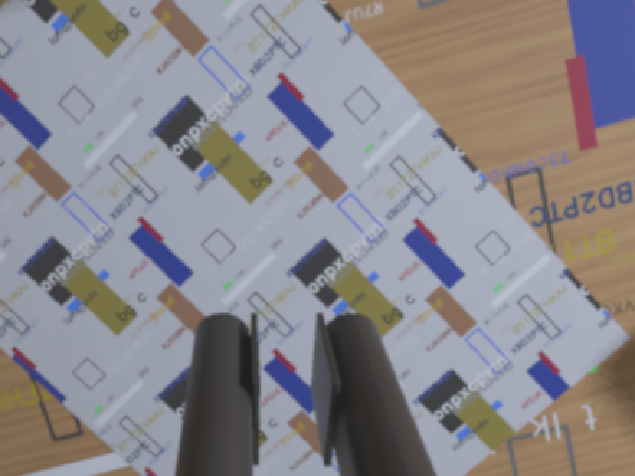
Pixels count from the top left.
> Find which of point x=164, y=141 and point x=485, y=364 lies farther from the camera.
point x=485, y=364
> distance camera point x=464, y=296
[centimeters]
25.0 cm
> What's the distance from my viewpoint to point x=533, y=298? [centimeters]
25.5 cm
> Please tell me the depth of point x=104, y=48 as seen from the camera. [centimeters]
21.2 cm
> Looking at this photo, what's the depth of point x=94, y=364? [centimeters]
22.6 cm
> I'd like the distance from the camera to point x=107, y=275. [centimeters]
22.2 cm
